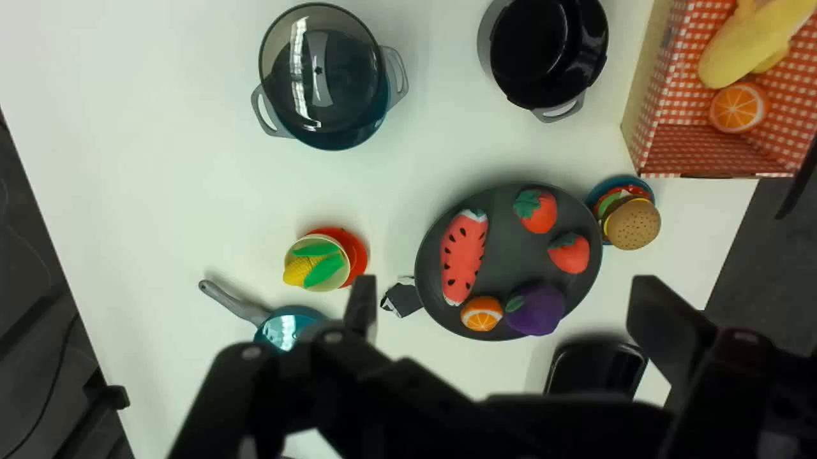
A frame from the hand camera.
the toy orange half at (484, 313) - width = 56 mm
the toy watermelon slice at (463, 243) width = 51 mm
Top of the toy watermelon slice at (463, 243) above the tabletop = 60 mm
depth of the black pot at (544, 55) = 514 mm
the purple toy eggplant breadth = 76 mm
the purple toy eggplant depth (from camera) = 605 mm
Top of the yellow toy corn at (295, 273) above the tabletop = 60 mm
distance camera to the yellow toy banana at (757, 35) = 464 mm
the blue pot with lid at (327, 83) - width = 127 mm
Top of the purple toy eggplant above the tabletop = 84 mm
